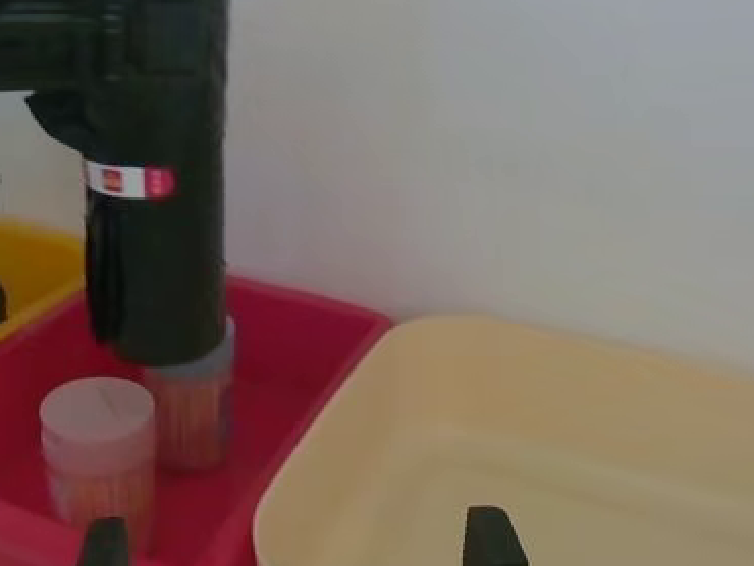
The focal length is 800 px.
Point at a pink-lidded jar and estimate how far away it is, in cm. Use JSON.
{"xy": [98, 418], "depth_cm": 34.0}
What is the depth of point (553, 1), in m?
0.396
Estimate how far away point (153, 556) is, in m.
0.391
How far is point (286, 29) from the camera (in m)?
0.462
